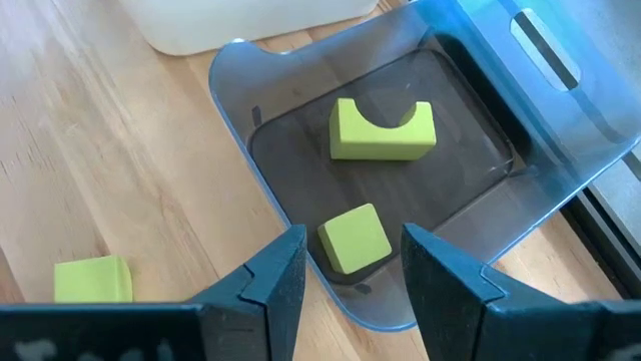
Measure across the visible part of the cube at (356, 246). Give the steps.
Physical size ≈ 3.0 cm
Endpoints: (343, 214), (365, 266)
Size in the image = √((365 − 343)² + (266 − 214)²) = 56 px
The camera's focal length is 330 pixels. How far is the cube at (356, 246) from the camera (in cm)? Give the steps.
Distance from the camera = focal length × physical size / size in the image = 330 × 3.0 / 56 = 17.7 cm
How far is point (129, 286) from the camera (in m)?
0.174
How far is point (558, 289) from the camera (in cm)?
22.9
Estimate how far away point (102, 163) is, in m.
0.189
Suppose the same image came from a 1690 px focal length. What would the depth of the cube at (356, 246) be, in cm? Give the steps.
Distance from the camera = focal length × physical size / size in the image = 1690 × 3.0 / 56 = 90.5 cm
